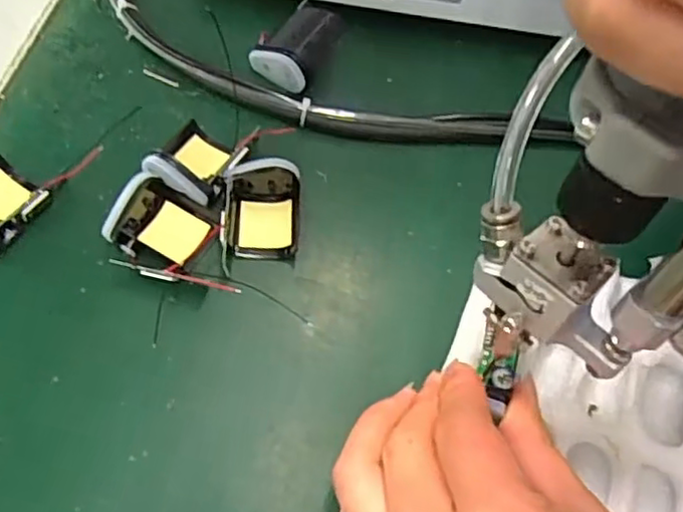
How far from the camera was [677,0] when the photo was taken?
4.42 inches

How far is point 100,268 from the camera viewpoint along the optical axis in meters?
0.296

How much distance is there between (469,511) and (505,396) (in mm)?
72

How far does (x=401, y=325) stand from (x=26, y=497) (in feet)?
0.541

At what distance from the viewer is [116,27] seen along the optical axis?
369mm

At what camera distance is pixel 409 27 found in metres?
0.380

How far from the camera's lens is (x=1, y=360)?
0.269 m

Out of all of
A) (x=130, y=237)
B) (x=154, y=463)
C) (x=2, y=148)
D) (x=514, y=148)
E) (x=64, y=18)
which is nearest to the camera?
(x=514, y=148)

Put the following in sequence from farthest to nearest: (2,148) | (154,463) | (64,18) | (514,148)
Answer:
(64,18) → (2,148) → (154,463) → (514,148)

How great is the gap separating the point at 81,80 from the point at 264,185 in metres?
0.126

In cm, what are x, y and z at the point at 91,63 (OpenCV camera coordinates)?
(-13.6, -10.5, 35.7)

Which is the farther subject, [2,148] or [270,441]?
[2,148]

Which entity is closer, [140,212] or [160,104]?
[140,212]

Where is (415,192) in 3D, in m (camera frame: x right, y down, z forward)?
(0.037, -0.032, 0.337)

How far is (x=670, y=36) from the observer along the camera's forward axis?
116 mm

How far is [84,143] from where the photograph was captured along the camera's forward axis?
0.329 m

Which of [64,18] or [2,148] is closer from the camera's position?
[2,148]

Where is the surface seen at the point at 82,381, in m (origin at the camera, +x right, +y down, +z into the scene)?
(-0.106, 0.052, 0.269)

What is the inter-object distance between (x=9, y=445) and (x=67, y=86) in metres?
0.190

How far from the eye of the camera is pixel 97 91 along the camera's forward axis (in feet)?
1.138

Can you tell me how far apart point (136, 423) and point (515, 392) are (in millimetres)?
148

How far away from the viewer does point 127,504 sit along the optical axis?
0.247 metres

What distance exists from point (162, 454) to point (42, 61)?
0.742ft
